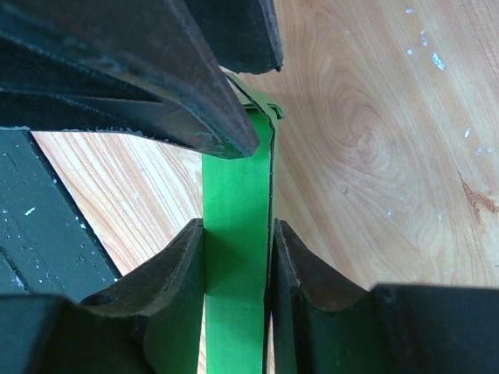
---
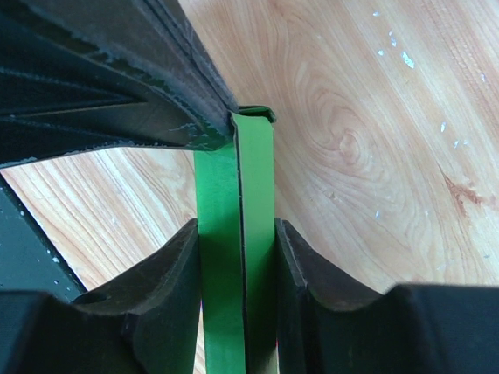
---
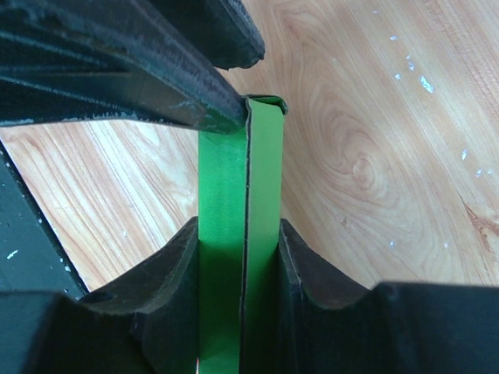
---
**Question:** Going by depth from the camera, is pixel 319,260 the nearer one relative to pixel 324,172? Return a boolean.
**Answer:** true

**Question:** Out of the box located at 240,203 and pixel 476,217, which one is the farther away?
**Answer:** pixel 476,217

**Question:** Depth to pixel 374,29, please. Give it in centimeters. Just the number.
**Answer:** 17.9

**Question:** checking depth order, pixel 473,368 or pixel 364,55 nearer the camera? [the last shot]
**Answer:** pixel 473,368

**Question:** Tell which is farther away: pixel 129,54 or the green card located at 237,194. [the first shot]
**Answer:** green card located at 237,194

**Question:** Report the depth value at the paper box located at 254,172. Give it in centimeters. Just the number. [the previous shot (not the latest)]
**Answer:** 12.0

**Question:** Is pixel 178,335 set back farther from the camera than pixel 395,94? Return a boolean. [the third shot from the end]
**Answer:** false

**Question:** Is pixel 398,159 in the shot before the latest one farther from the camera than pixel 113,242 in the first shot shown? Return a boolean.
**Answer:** false

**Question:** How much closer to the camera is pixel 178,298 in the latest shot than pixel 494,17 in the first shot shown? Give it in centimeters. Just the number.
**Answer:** 9.1

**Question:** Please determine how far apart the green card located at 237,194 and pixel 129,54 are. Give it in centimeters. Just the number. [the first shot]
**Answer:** 8.2

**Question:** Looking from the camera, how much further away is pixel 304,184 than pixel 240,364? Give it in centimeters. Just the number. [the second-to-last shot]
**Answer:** 7.2

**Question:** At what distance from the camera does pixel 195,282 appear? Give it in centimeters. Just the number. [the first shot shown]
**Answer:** 10.3

